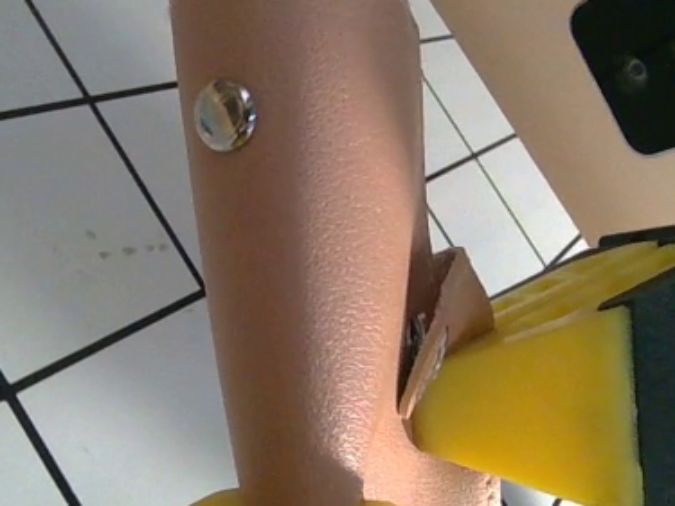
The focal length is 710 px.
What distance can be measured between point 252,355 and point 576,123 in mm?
625

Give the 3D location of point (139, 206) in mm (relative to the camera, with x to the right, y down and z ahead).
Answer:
(-86, -20, 303)

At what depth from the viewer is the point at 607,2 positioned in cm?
17.2

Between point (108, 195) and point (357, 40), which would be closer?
point (357, 40)

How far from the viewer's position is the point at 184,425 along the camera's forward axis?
26.8 cm

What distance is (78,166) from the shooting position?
0.29 metres

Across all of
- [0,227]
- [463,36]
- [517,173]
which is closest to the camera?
[0,227]

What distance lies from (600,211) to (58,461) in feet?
1.79

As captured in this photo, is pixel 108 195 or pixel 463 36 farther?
pixel 463 36

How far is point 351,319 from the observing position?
0.234 ft

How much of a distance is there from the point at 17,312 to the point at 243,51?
0.682 feet

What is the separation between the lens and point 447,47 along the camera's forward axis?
60.2 cm

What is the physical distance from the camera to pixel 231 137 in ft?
0.22

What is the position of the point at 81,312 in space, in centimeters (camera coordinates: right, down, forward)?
(-9.6, 2.2, 26.0)

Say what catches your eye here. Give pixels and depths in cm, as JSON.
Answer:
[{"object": "card holder", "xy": [303, 186], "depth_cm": 6.8}, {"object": "metal snap", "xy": [227, 114], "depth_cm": 6.7}]

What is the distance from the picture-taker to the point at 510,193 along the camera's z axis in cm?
55.6

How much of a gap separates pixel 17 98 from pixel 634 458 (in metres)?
0.26

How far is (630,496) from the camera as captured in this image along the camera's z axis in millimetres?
116
